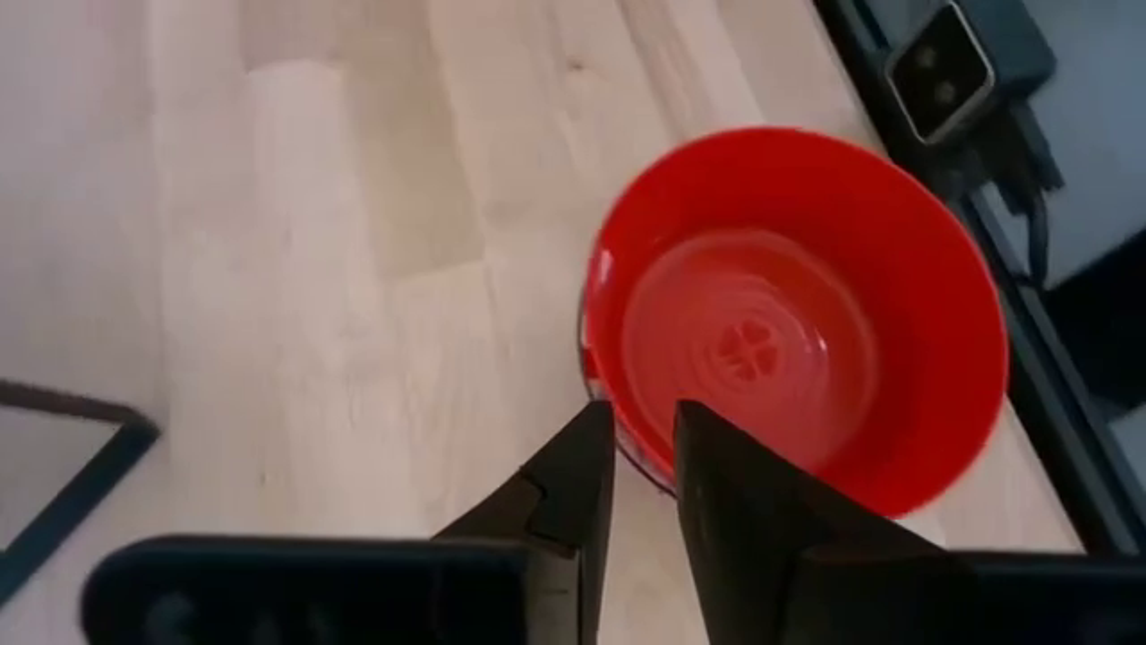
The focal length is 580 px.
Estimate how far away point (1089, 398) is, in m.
0.229
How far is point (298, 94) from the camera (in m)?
0.283
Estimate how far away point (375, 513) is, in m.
0.220
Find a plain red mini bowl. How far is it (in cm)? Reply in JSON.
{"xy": [794, 305], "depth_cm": 21.2}
